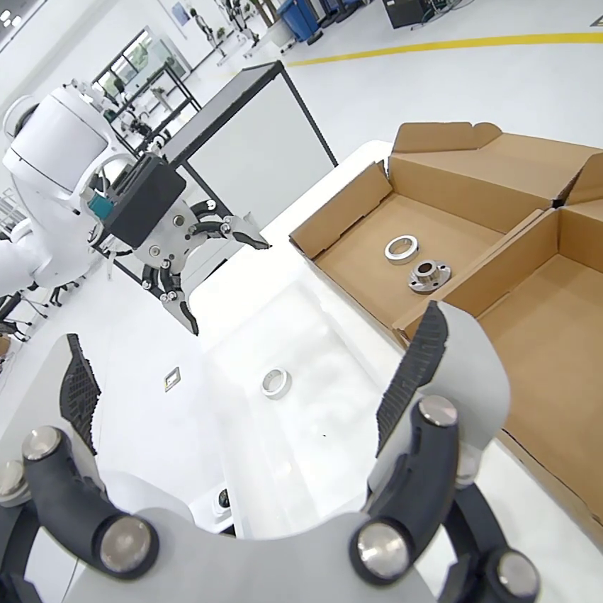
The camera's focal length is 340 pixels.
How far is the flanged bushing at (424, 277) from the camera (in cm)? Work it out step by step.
True size ~ 5.9 cm
Edge pixels: (410, 288), (445, 264)
Size in pixels = sqrt((445 - 410)**2 + (288 - 264)**2) = 42 px
Distance from the camera = focal length * true size / size in pixels = 340 * 5.9 / 42 = 47.8 cm
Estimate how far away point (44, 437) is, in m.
0.078
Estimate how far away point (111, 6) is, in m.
4.387
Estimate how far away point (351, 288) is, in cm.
54.5
